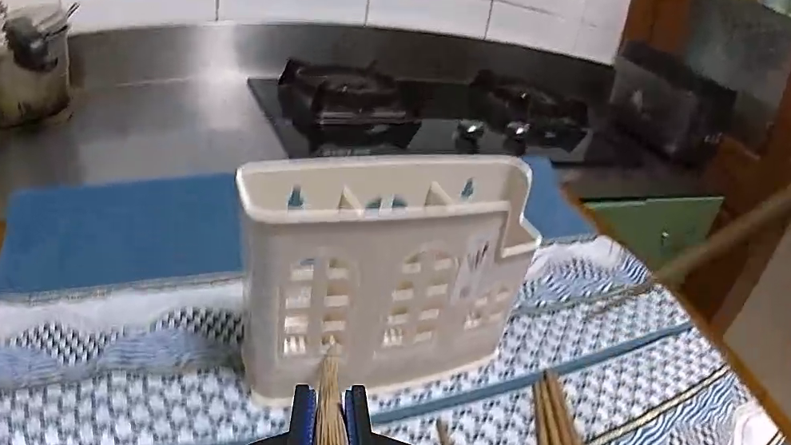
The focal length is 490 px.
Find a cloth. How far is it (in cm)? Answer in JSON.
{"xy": [102, 399], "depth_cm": 29.5}
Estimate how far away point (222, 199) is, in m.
0.497
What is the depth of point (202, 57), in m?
0.906
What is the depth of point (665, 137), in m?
0.915
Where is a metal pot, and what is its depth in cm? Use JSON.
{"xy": [17, 53], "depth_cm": 56.0}
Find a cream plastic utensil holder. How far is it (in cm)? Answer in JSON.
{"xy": [399, 262], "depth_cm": 26.6}
